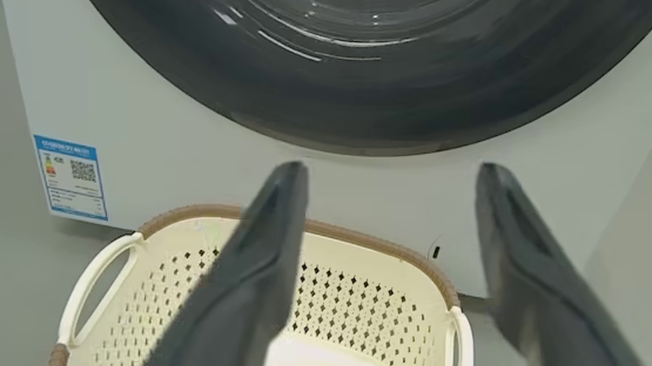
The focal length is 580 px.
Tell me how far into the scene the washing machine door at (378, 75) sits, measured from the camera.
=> That's 44.8 cm.
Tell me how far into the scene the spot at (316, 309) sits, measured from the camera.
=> That's 58.3 cm.
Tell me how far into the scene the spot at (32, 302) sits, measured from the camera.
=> That's 62.1 cm.
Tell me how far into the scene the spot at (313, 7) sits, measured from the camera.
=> That's 47.2 cm.
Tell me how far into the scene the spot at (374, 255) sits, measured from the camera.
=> That's 53.1 cm.
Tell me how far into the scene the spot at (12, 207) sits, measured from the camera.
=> That's 71.0 cm.
